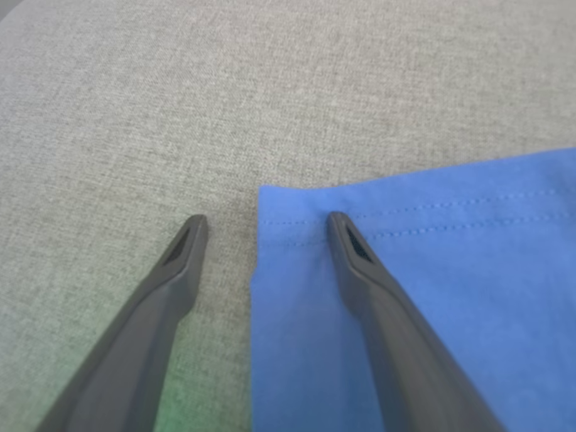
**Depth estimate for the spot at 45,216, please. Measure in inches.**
4.5 in.

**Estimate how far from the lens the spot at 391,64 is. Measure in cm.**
12.9 cm.

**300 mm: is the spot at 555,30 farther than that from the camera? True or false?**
False.

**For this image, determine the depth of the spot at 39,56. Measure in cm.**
14.0 cm.

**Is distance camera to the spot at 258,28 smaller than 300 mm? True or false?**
True.

